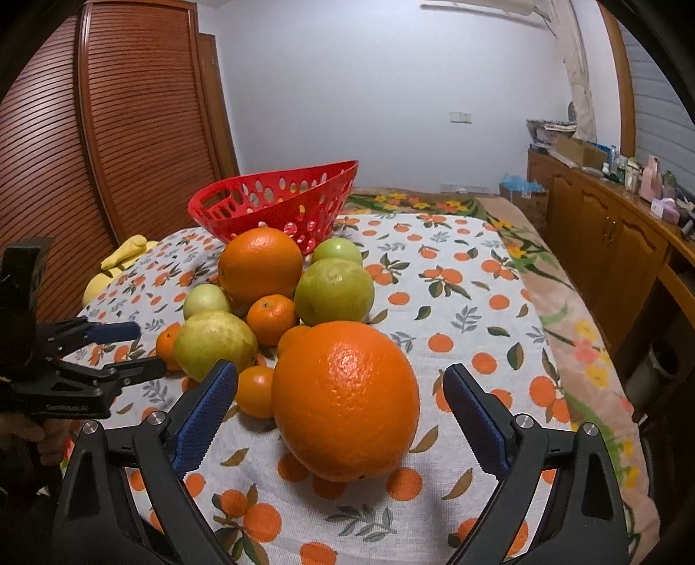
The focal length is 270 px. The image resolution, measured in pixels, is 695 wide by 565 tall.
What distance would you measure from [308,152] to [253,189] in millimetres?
1932

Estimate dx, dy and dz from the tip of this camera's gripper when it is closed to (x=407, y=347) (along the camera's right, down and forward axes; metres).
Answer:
(0.051, 0.010, 0.074)

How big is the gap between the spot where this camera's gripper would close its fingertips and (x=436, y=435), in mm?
81

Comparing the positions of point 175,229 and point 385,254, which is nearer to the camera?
point 385,254

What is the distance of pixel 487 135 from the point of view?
1.62 metres

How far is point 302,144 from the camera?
2.04 meters

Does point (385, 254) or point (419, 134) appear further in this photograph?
point (419, 134)

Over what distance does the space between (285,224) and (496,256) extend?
251 millimetres

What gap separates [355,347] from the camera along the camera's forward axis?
0.12 metres

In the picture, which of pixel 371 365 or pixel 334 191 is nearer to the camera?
pixel 371 365

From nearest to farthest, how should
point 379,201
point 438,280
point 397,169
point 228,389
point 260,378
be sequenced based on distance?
1. point 228,389
2. point 260,378
3. point 438,280
4. point 379,201
5. point 397,169

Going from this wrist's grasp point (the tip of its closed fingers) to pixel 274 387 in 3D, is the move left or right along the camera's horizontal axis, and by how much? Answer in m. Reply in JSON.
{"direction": "left", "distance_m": 0.034}

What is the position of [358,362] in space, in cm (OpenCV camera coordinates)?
(0.8, 3.2, 11.4)

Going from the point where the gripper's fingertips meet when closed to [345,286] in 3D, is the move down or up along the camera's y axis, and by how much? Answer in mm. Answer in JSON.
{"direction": "up", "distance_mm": 38}

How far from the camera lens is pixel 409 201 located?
49.76 inches

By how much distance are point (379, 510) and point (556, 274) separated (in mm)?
872

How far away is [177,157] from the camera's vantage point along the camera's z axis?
0.97m

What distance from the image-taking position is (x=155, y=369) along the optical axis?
0.16 meters

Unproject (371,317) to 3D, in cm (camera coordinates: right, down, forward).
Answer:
(2.7, 2.6, 23.8)

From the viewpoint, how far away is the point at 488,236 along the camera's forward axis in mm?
330

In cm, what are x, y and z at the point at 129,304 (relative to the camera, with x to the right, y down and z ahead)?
(-32.6, 2.6, 31.8)

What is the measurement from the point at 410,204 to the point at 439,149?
3.325 ft

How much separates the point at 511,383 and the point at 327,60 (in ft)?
7.61

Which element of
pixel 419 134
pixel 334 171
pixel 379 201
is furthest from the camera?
pixel 419 134

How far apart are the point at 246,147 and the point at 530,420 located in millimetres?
2653

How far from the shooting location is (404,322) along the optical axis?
0.746 ft

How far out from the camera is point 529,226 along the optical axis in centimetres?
95.0
